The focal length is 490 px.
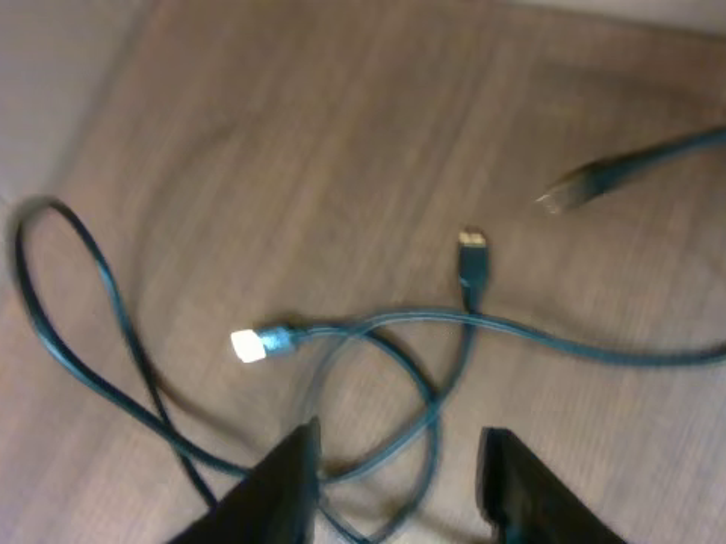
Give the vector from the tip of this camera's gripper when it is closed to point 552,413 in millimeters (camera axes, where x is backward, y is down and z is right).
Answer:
(-133, 33, 83)

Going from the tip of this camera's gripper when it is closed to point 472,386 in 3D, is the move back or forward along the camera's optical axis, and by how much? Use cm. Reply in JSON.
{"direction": "forward", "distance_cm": 14.8}

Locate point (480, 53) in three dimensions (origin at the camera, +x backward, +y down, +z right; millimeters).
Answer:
(-284, -129, 70)

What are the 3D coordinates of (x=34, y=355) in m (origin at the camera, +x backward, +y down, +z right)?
(-0.335, 0.054, -0.212)

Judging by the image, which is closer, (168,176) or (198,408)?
(198,408)

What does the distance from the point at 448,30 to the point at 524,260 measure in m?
0.152

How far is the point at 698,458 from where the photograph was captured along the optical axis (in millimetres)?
204

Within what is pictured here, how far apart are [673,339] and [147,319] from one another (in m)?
0.294

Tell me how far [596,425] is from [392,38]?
251 mm

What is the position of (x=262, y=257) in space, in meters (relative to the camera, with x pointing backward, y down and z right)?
(-0.298, -0.009, -0.059)

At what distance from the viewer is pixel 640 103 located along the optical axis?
24.7 centimetres

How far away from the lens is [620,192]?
240 mm

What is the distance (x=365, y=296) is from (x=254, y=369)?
0.075 m

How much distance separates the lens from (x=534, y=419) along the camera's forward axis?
22.9cm

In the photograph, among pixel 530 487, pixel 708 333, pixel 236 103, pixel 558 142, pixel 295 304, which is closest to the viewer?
pixel 530 487

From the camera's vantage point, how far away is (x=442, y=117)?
0.925 ft

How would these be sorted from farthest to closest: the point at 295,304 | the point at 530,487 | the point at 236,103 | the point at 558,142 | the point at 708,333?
the point at 236,103 > the point at 295,304 > the point at 558,142 > the point at 708,333 > the point at 530,487

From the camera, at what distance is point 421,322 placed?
258mm

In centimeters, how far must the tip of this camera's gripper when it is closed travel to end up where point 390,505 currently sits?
16.8

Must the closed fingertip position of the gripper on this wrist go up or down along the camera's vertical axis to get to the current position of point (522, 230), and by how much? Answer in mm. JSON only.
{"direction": "up", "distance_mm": 57}

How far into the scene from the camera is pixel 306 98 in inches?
12.41

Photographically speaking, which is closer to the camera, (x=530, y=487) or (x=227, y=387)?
(x=530, y=487)

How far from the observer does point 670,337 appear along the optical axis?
21.8 centimetres

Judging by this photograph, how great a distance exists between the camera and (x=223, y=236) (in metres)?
0.310

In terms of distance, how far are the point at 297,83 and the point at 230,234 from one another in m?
0.106

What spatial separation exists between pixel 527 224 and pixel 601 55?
0.348 ft
